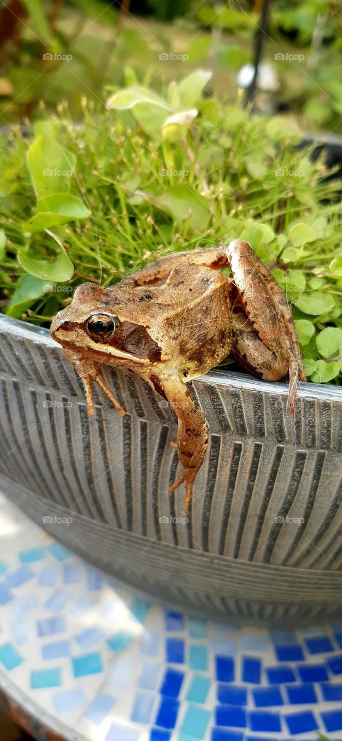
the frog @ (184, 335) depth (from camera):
249 mm.
